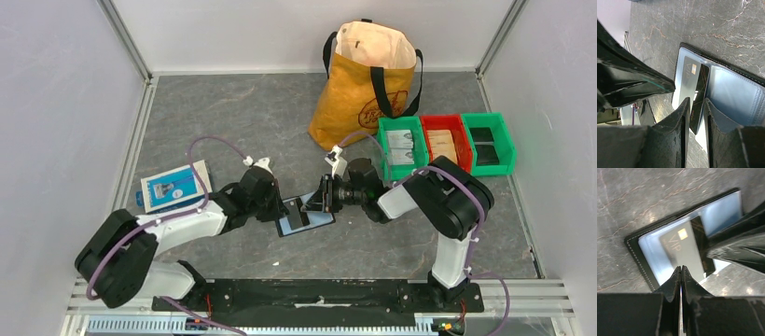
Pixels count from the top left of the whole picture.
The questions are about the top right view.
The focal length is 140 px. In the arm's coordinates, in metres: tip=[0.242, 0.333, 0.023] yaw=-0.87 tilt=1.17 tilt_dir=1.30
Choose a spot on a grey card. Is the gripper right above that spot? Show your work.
Grey card: pixel (688, 72)
Spot straight below the gripper: (701, 100)
Gap right in the picture ≈ -0.023 m
Gap up in the picture ≈ 0.032 m
Picture right, in the arm's axes = (cos(yaw), sin(yaw)) = (cos(-0.87), sin(-0.87)) = (0.645, -0.764)
Picture up, in the arm's axes = (-sin(yaw), cos(yaw)) = (0.764, 0.645)
Move = gap right · picture right + gap up · picture up = -0.023 · (0.645, -0.764) + 0.032 · (0.764, 0.645) = (0.010, 0.038) m
Target = tip + move = (0.242, 0.333) + (0.010, 0.038) = (0.252, 0.371) m
Length of the move = √(0.010² + 0.038²) = 0.039 m
Lined up (within 0.02 m)? 0.039 ≥ 0.02, so no
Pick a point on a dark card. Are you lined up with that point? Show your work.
Dark card: pixel (699, 92)
Spot straight below the gripper: (701, 100)
Gap right in the picture ≈ -0.001 m
Gap up in the picture ≈ 0.009 m
Picture right, in the arm's axes = (cos(yaw), sin(yaw)) = (cos(-0.87), sin(-0.87)) = (0.645, -0.764)
Picture up, in the arm's axes = (-sin(yaw), cos(yaw)) = (0.764, 0.645)
Move = gap right · picture right + gap up · picture up = -0.001 · (0.645, -0.764) + 0.009 · (0.764, 0.645) = (0.006, 0.007) m
Target = tip + move = (0.242, 0.333) + (0.006, 0.007) = (0.248, 0.340) m
Length of the move = √(0.006² + 0.007²) = 0.009 m
Lined up (within 0.02 m)? 0.009 < 0.02, so yes
